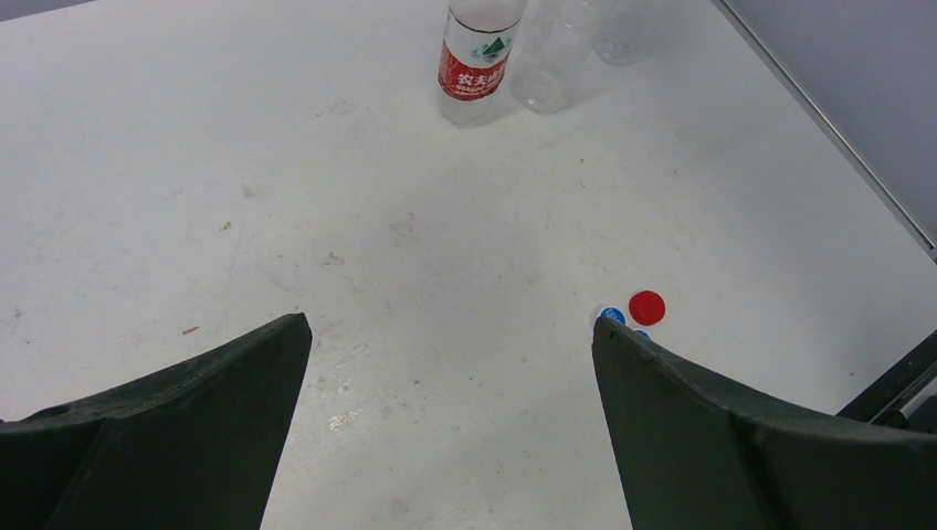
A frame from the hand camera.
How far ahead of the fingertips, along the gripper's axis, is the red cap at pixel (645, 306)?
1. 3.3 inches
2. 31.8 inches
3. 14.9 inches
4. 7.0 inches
4. 7.0 inches
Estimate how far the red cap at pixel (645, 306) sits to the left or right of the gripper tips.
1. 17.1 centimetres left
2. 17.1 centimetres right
2. 17.1 centimetres right
